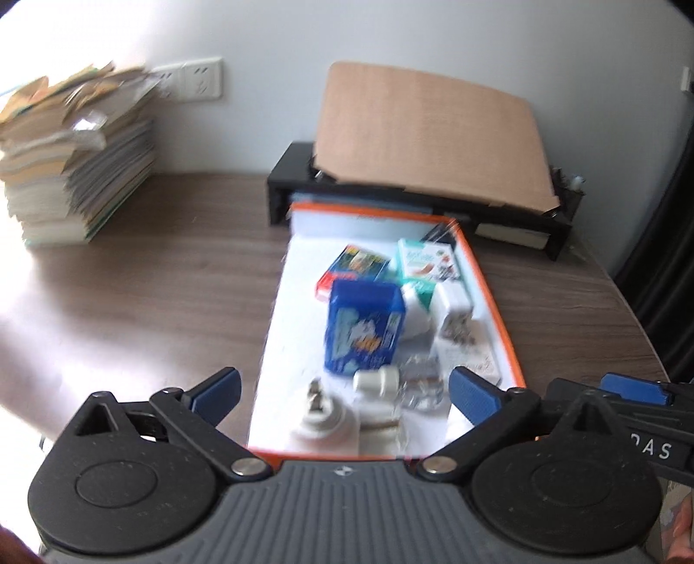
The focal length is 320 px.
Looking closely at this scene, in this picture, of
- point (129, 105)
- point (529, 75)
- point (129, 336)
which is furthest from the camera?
point (529, 75)

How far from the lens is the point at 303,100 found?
495 millimetres

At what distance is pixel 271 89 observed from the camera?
48.2cm

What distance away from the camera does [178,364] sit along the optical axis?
0.264 metres

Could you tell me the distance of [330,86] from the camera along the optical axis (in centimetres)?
42.5

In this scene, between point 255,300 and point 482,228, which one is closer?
point 255,300

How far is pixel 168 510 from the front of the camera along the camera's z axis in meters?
0.041

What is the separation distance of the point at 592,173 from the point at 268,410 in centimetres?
75.9

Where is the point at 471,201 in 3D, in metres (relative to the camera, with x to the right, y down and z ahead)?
(0.165, -0.119, 0.384)

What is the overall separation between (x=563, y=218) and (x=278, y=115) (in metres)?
0.511

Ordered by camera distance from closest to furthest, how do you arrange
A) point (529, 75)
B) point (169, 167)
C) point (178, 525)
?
point (178, 525) → point (529, 75) → point (169, 167)

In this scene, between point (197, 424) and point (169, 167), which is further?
point (169, 167)

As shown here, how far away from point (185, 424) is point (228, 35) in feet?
2.018

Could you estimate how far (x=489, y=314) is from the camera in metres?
0.296

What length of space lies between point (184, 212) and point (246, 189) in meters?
0.119

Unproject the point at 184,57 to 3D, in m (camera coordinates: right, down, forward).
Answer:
(-0.296, -0.439, 0.425)

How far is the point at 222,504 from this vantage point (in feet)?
0.151

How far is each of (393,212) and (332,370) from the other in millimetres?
227

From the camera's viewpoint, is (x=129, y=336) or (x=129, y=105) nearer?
(x=129, y=336)

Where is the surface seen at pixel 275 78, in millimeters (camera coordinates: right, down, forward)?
(-122, -379, 469)

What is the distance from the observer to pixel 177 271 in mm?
355

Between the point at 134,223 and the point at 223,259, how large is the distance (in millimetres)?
209

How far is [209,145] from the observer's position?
0.549 metres
